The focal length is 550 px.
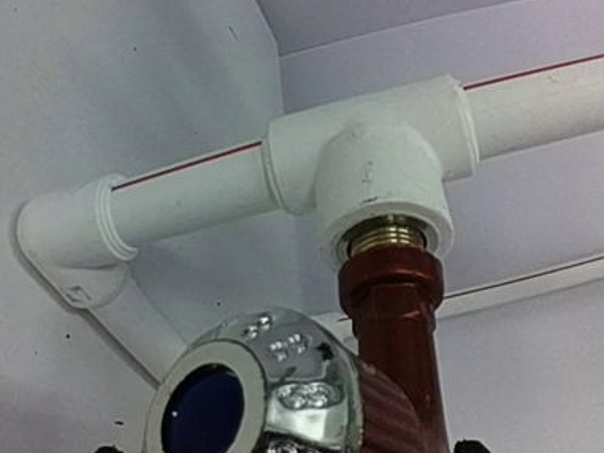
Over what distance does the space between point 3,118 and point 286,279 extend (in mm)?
413

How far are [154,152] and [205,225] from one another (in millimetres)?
176

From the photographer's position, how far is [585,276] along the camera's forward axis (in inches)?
22.21

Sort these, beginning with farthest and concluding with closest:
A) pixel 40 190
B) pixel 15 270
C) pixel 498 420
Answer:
1. pixel 498 420
2. pixel 40 190
3. pixel 15 270

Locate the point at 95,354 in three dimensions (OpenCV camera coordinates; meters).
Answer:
(-0.096, 0.061, 0.240)

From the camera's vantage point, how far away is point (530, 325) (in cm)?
59.8

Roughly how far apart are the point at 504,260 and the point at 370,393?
62.1cm

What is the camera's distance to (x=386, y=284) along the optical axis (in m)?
0.13

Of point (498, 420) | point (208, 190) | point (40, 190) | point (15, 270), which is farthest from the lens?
point (498, 420)

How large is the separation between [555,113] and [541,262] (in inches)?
20.88

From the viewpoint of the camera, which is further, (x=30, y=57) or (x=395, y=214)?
(x=30, y=57)

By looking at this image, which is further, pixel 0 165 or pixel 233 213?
pixel 0 165

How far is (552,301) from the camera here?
60.1cm

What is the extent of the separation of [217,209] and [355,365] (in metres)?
0.12

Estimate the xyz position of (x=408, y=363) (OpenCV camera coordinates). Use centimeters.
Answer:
(2.5, 3.2, 12.3)

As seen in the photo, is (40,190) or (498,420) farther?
(498,420)

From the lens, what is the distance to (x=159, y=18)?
386 mm

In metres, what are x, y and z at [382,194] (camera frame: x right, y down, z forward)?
(0.021, -0.008, 0.139)

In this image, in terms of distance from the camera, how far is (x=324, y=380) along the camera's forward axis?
2.57 inches

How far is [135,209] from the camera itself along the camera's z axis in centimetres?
18.2

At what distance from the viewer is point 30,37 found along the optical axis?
0.23 metres

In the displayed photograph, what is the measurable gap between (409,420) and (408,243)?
0.216 feet

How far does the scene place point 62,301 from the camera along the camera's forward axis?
0.22 metres
